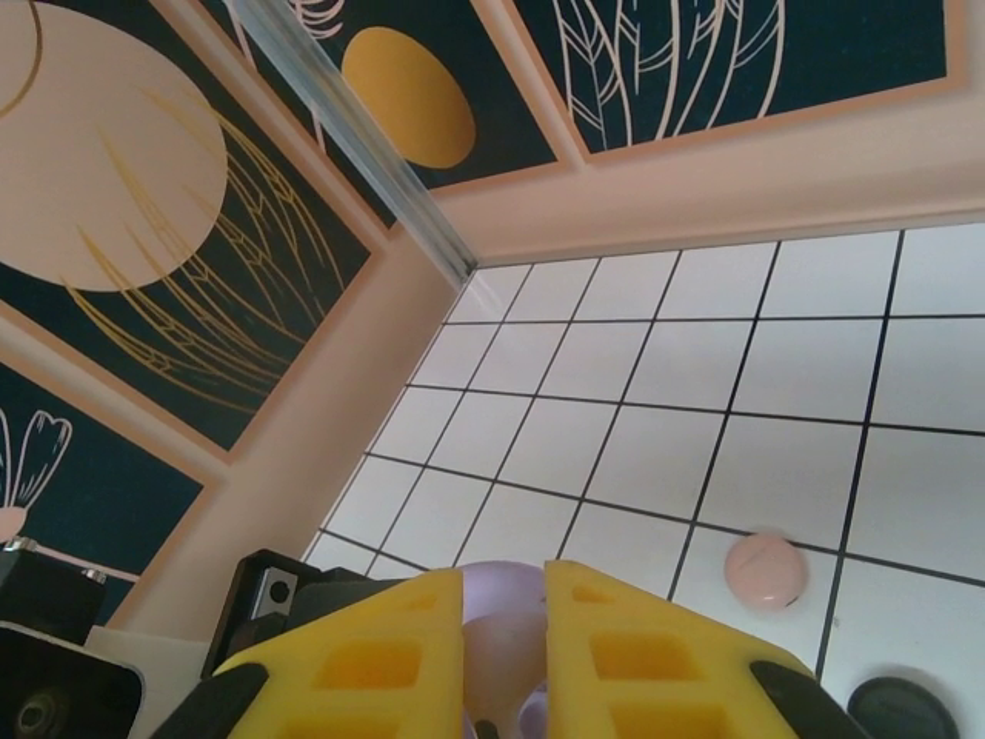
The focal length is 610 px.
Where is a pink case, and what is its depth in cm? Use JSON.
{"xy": [765, 571], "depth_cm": 38.7}
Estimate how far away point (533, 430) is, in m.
0.60
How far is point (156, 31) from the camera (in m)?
0.59
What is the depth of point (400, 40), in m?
0.63
